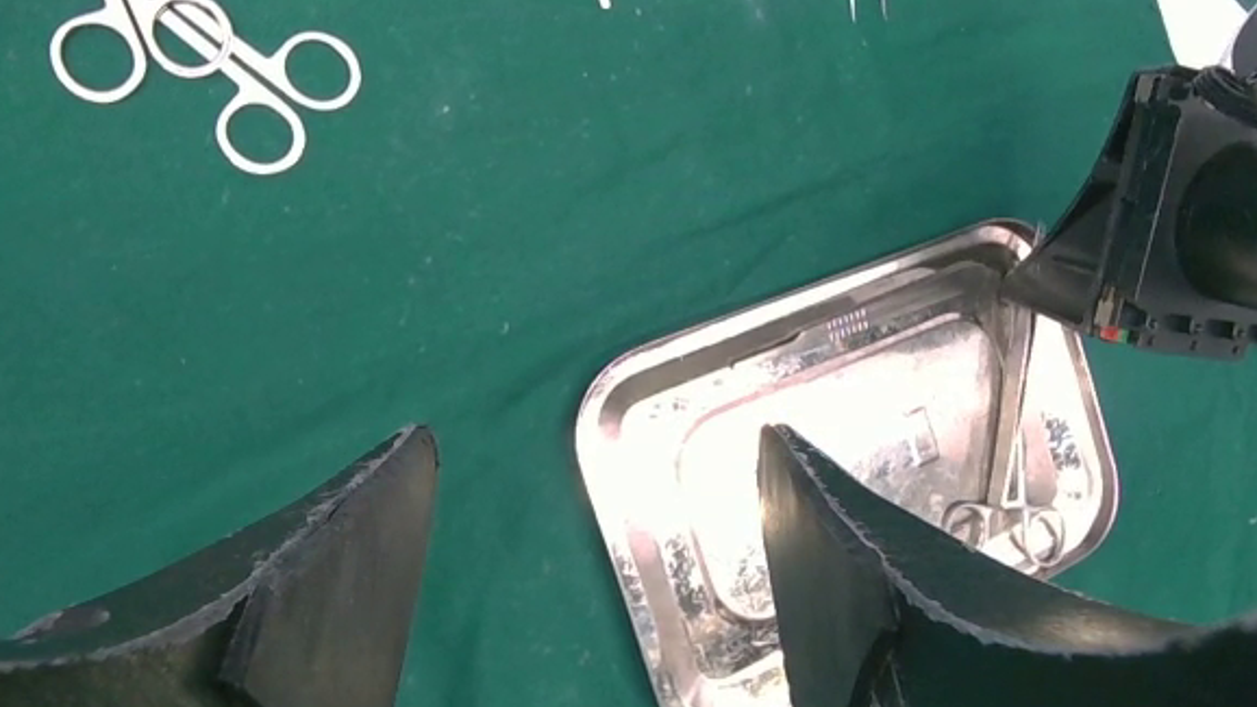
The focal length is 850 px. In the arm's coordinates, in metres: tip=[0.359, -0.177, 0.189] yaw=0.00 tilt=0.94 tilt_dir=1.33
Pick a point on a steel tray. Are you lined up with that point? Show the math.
Steel tray: at (879, 362)
Going straight down, the gripper lands at: (471, 387)
Offset right in the image ≈ 0.176 m
Offset up in the image ≈ 0.008 m
Image right, in the arm's axes = (cos(yaw), sin(yaw)) = (cos(0.00), sin(0.00)) = (1.000, 0.000)
Image up, in the arm's axes = (-sin(yaw), cos(yaw)) = (0.000, 1.000)
Move = offset right × image right + offset up × image up = 0.176 × (1.000, 0.000) + 0.008 × (0.000, 1.000) = (0.176, 0.008) m
New position = tip + move = (0.359, -0.177) + (0.176, 0.008) = (0.535, -0.169) m
Length of the move = √(0.176² + 0.008²) = 0.176 m
Lined up (within 0.02 m)? 0.176 ≥ 0.02, so no
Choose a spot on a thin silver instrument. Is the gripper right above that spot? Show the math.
Thin silver instrument: at (192, 25)
Going straight down, the gripper lands at: (471, 387)
Offset right in the image ≈ -0.096 m
Offset up in the image ≈ 0.124 m
Image right, in the arm's axes = (cos(yaw), sin(yaw)) = (cos(0.00), sin(0.00)) = (1.000, 0.000)
Image up, in the arm's axes = (-sin(yaw), cos(yaw)) = (0.000, 1.000)
Move = offset right × image right + offset up × image up = -0.096 × (1.000, 0.000) + 0.124 × (0.000, 1.000) = (-0.096, 0.124) m
New position = tip + move = (0.359, -0.177) + (-0.096, 0.124) = (0.263, -0.053) m
Length of the move = √((-0.096)² + 0.124²) = 0.157 m
Lined up (within 0.02 m)? 0.157 ≥ 0.02, so no
